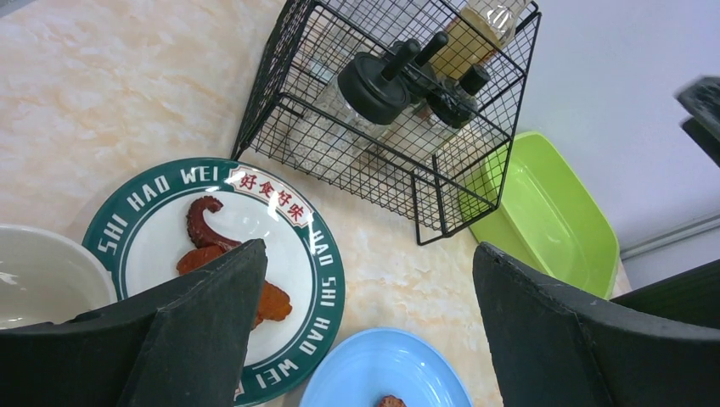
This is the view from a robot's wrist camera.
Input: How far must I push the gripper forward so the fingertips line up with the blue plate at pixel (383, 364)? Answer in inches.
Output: Roughly 0.9 inches.
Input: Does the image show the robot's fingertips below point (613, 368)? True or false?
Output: False.
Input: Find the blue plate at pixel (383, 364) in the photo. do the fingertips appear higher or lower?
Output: Higher.
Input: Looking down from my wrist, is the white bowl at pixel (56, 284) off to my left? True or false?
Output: True.
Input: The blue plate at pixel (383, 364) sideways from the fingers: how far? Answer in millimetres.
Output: Right: 16 millimetres.
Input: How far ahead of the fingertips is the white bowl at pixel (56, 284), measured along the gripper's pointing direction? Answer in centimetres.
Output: Roughly 1.0 centimetres.
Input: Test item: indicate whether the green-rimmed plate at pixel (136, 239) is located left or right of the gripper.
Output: Left.
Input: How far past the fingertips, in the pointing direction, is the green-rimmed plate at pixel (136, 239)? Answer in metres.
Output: Roughly 0.068 metres.
